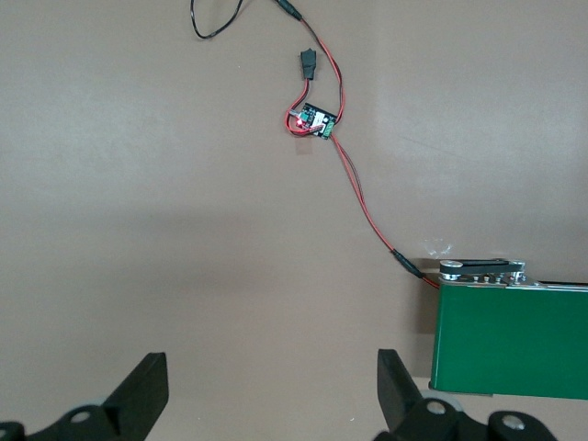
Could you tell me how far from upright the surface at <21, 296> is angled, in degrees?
approx. 90°
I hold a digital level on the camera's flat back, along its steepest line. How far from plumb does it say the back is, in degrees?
approx. 81°
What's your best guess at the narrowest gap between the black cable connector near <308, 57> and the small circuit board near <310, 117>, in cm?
approx. 3 centimetres
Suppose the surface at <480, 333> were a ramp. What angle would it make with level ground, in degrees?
approx. 3°
